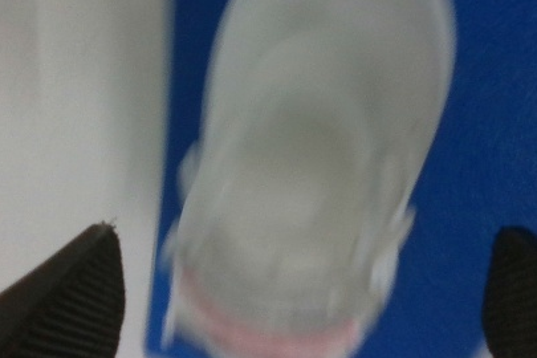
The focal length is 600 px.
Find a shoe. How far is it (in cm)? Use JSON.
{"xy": [306, 135], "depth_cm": 15.2}
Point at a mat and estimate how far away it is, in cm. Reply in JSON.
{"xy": [533, 41], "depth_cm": 13.2}
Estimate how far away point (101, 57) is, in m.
0.159
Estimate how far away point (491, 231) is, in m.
0.154
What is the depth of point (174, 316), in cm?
19.6
